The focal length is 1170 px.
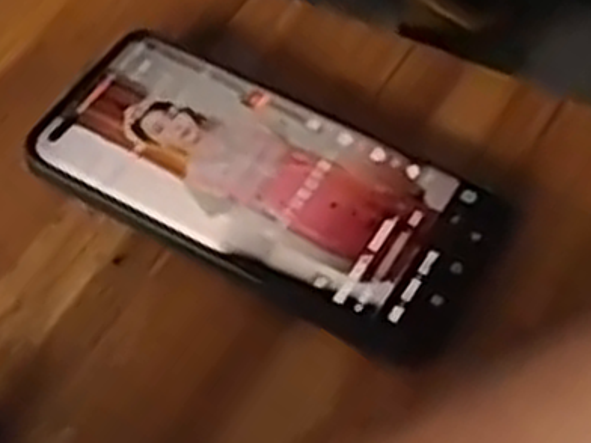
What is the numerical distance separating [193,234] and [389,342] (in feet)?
0.25

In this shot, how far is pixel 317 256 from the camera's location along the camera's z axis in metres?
0.39

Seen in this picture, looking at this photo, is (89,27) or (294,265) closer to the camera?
(294,265)

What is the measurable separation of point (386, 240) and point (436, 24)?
1001 mm

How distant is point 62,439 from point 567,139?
0.21 meters

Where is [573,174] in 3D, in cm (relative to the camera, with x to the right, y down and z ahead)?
(10.3, -1.8, 43.4)

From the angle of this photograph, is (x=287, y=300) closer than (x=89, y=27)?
Yes

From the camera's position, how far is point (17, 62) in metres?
0.47

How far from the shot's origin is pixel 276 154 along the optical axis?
16.51 inches

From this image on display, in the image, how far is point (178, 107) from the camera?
43.0 cm

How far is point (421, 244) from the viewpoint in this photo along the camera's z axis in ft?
1.31

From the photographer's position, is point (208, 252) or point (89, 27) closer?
point (208, 252)

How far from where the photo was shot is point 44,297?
40.0cm

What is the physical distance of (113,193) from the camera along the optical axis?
0.41 m

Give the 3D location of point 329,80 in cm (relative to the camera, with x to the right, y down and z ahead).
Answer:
(1.3, -5.5, 45.7)

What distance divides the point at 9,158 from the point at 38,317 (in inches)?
2.85

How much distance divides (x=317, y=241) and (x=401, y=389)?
0.06m

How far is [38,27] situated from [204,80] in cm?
8.4

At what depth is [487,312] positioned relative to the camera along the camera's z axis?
15.32 inches

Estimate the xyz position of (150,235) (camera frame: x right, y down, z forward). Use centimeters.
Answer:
(-5.0, 0.5, 40.4)

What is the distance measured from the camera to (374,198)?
0.41 m
